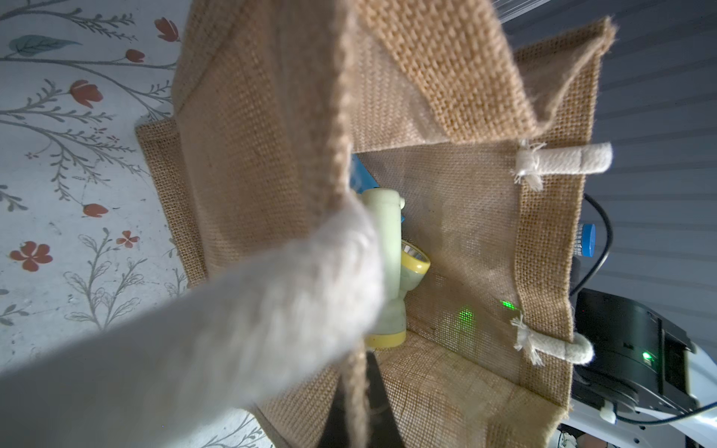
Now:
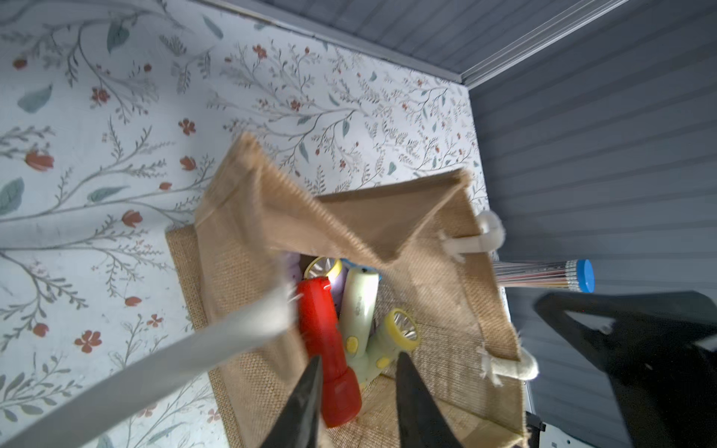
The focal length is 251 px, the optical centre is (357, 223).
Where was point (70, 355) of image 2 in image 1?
[6, 272]
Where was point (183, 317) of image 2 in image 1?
[166, 239]
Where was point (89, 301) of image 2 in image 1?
[27, 202]
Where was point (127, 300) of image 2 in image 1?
[86, 208]
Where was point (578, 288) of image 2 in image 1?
[580, 252]
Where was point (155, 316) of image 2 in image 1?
[127, 233]
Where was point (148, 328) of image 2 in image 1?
[118, 247]
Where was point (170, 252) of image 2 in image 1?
[144, 155]
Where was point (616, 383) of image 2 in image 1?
moved
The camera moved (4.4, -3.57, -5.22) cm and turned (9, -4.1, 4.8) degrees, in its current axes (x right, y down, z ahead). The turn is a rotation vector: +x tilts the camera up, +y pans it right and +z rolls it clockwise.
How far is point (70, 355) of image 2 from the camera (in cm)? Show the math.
In image 1: (6, 272)
Lens distortion: small, but non-square pixels can throw off triangulation
Depth ≈ 21.5 cm
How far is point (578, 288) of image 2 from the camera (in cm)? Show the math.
In image 1: (580, 252)
Lens distortion: small
With the camera's turn undone = (580, 252) rotated by (-9, 4.1, -4.8) degrees = (625, 275)
Parallax in x = 625 - 578 = 47 px
Pixels from centre = 625 - 357 = 268 px
Depth = (focal length · move right - pixels from centre · move ahead) / parallax = (251 · 4.4 - 268 · (-5.22)) / 47 = (1104.4 - (-1398.96)) / 47 = 2503.36 / 47 = 53.3 cm
